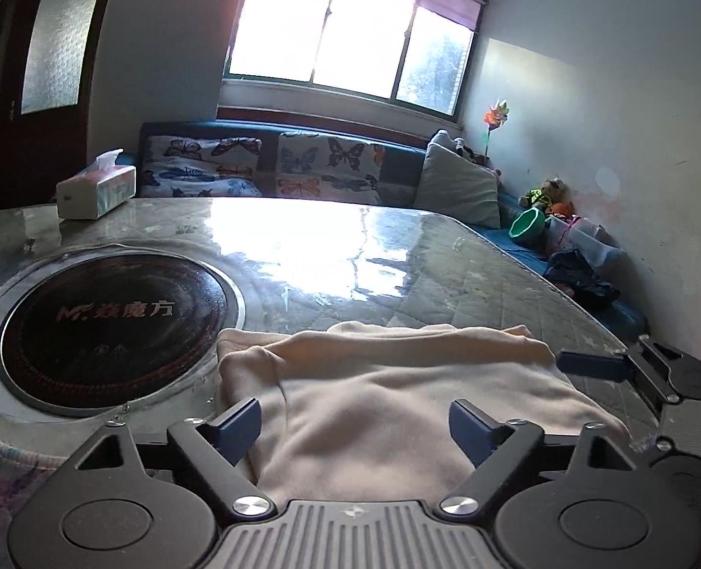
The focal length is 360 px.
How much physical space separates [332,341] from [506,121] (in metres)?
2.82

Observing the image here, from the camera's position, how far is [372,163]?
197.1 centimetres

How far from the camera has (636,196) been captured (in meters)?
1.48

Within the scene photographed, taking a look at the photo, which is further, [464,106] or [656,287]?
[464,106]

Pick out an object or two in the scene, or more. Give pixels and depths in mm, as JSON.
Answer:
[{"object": "tissue box", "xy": [97, 189], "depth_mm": 386}, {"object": "cream garment", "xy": [378, 402], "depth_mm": 191}, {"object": "butterfly-cushioned bench", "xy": [258, 168], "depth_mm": 1747}, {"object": "round black induction hob", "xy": [114, 316], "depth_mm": 249}]

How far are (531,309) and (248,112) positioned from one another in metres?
2.18

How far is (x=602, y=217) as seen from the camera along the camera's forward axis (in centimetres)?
172.7

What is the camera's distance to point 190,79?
1.56 m

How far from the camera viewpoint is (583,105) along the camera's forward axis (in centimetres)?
173.9

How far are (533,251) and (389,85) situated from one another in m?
1.83

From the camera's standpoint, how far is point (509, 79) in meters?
2.29

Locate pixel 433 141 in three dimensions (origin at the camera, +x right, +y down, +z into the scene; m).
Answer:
(0.553, -0.968, 2.215)

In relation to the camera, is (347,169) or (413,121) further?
(413,121)

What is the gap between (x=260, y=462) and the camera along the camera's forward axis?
14.8cm

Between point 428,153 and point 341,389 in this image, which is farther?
point 428,153

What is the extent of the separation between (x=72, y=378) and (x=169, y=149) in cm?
168.7

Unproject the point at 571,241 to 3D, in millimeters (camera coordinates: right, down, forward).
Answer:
(1187, -255, 1649)

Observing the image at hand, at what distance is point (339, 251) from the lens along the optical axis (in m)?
0.45
